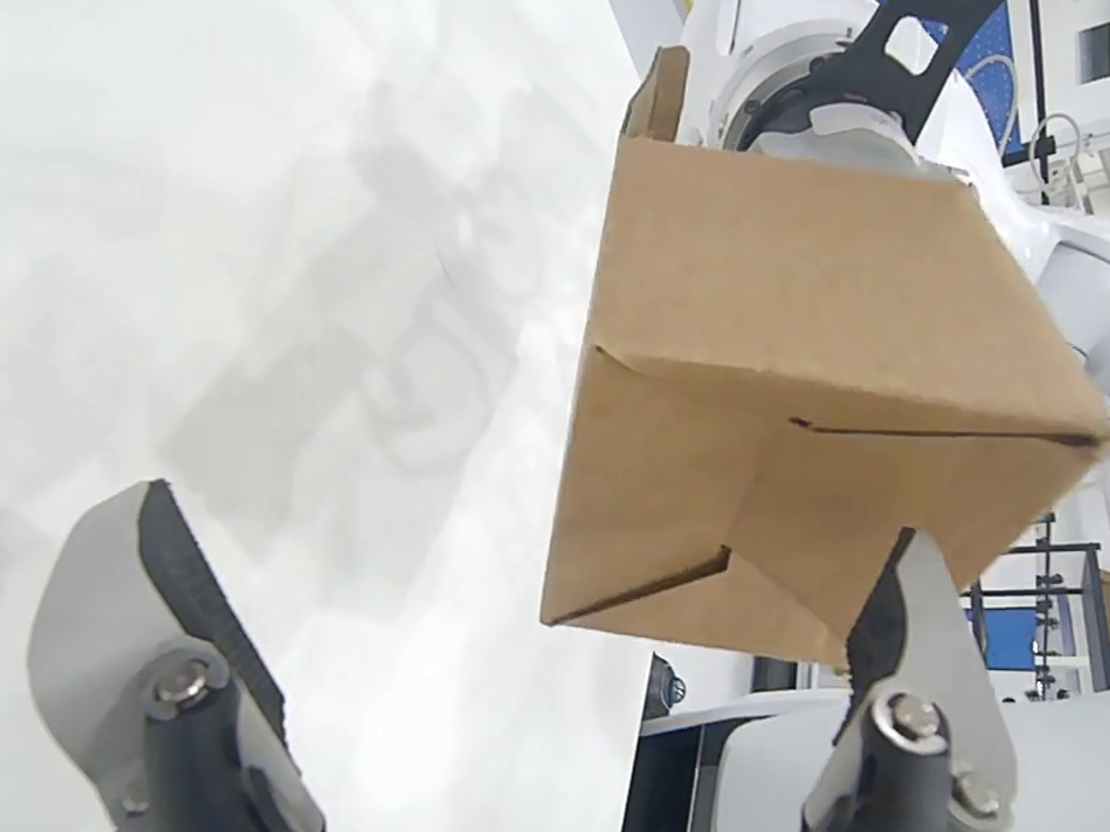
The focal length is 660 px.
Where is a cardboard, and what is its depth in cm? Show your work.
Location: (822, 361)
Edge pixels: (587, 331), (1106, 419)
Size in the image = √((1106 − 587)² + (419 − 331)²) = 526 px
True size ≈ 7.9 cm
Distance from the camera = focal length × true size ÷ size in the image = 660 × 7.9 ÷ 526 = 9.9 cm
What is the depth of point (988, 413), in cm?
9.6
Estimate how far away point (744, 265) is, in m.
0.113
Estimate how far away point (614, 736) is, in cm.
42.2
